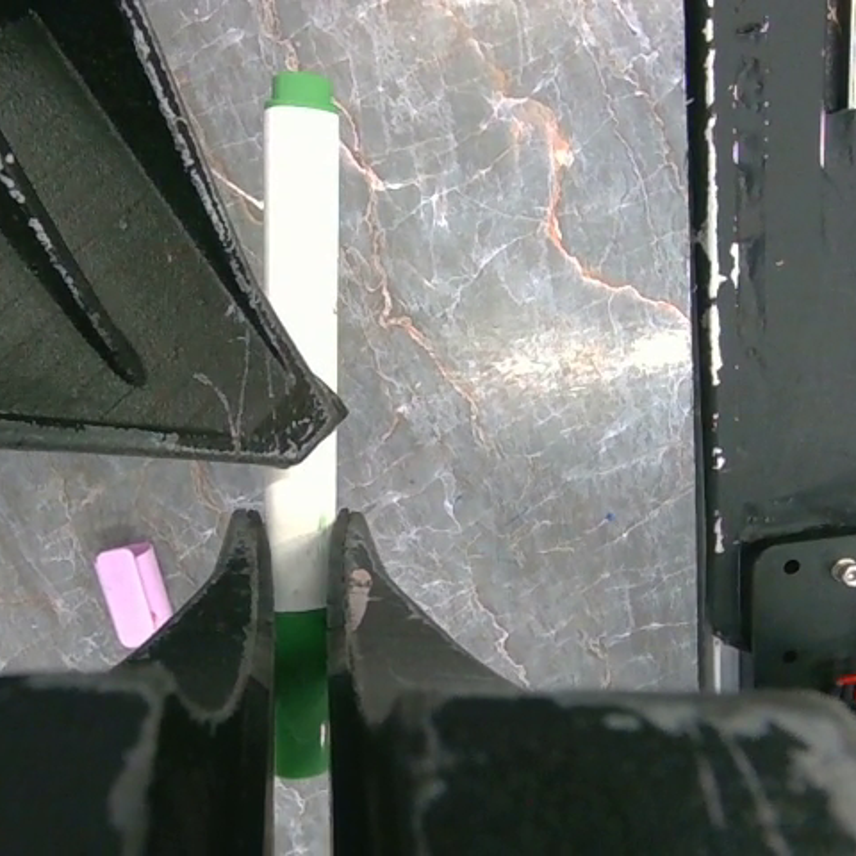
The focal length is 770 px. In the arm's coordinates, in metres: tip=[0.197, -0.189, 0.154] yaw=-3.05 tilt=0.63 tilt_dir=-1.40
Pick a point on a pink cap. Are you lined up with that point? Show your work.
Pink cap: pixel (129, 571)
Where the gripper would land if lowered straight down: (332, 382)
Error right in the picture ≈ -0.077 m
Error up in the picture ≈ -0.070 m
Picture right, in the arm's axes = (cos(yaw), sin(yaw)) = (cos(-3.05), sin(-3.05)) = (-0.996, -0.091)
Picture up, in the arm's axes = (-sin(yaw), cos(yaw)) = (0.091, -0.996)
Move = error right × picture right + error up × picture up = -0.077 × (-0.996, -0.091) + (-0.070) × (0.091, -0.996) = (0.070, 0.077) m
Goal = tip + move = (0.197, -0.189) + (0.070, 0.077) = (0.267, -0.112) m
Length of the move = √(0.070² + 0.077²) = 0.104 m
Lined up (within 0.02 m)? 0.104 ≥ 0.02, so no
